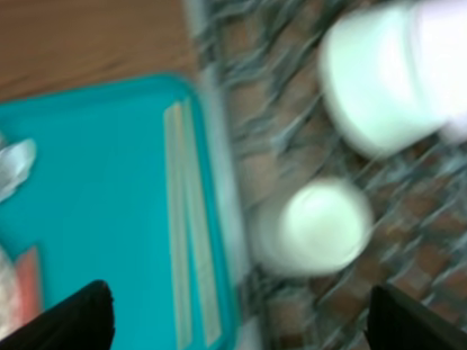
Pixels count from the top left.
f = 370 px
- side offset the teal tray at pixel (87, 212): 6 in to the left
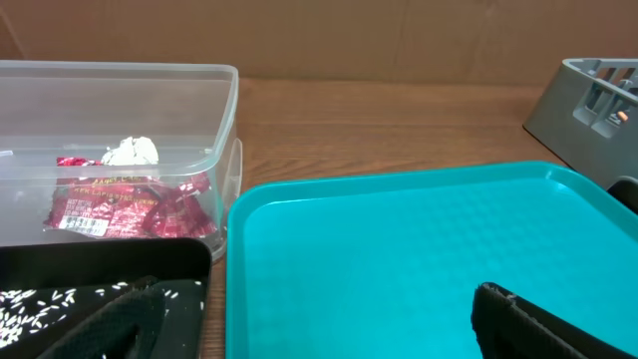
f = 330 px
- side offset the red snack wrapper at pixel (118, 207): 6 in to the left
